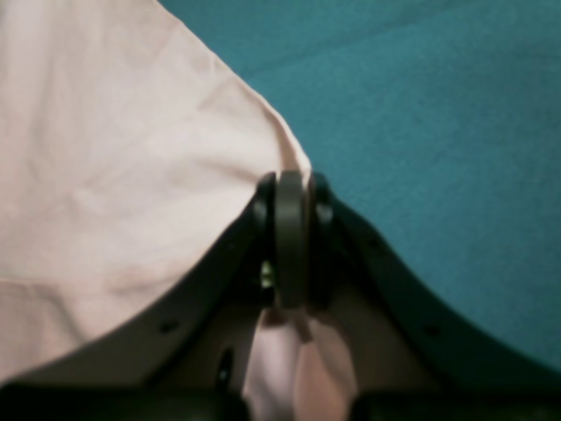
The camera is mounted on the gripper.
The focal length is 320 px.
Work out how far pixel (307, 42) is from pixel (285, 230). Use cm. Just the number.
10.5
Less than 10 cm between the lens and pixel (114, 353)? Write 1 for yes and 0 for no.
1
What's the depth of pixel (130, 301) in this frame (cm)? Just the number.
15.2
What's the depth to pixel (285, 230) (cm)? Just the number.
9.2
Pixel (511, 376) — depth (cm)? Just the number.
4.5
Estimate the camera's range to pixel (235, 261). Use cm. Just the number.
7.9
